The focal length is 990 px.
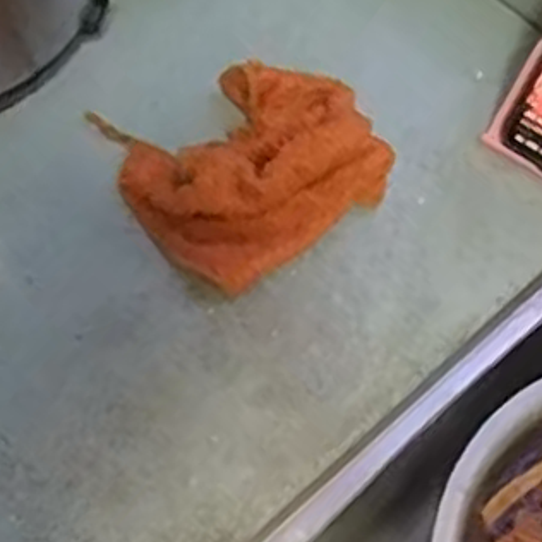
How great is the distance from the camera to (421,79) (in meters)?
0.71

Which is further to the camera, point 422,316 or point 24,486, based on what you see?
point 422,316

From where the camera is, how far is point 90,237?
64.2 centimetres

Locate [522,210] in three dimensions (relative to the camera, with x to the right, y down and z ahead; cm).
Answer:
(16.7, -4.0, 66.8)

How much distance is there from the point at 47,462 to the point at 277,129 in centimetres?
25.1

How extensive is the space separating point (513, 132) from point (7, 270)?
34.9 cm

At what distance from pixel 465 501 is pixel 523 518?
54mm

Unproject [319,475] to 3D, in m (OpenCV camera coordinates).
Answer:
(0.029, 0.121, 0.582)

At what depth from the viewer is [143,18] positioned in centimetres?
72.4

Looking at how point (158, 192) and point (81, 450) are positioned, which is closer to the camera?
point (81, 450)

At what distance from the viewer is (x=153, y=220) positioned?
0.64 meters

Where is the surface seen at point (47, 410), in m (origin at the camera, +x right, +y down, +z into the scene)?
(-0.133, 0.083, 0.581)

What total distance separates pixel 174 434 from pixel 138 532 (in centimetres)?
6.0

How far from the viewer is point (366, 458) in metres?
0.61

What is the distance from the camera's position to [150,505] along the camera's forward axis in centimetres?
55.5

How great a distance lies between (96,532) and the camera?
1.788 ft

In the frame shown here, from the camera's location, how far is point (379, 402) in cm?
60.0

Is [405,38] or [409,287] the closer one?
[409,287]

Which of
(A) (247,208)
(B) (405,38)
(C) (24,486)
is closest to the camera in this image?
(C) (24,486)

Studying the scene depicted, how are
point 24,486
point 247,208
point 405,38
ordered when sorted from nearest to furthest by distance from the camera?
point 24,486
point 247,208
point 405,38

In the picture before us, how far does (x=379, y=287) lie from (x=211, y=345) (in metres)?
0.12

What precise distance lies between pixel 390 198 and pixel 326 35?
151mm

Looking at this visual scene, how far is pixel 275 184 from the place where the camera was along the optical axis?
61.6 centimetres
